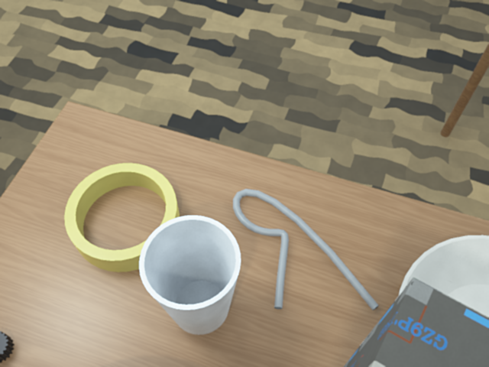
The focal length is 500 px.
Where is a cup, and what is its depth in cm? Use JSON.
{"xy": [192, 271], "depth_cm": 39.6}
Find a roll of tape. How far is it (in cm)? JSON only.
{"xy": [97, 189], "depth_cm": 44.7}
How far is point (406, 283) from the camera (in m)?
0.387
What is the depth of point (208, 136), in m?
1.511
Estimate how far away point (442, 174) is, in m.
1.439
